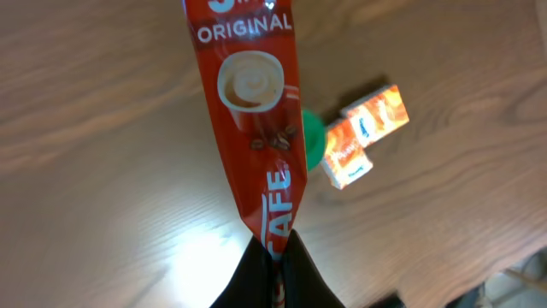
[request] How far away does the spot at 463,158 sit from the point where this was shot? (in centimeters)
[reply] 39.7 cm
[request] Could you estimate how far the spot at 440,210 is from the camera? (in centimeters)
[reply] 40.2 cm
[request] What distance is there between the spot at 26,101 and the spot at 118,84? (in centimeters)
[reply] 9.4 cm
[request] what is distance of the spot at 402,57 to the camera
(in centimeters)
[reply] 36.1 cm
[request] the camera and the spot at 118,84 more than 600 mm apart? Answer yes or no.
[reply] No
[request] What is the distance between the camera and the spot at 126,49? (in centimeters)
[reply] 30.1 cm
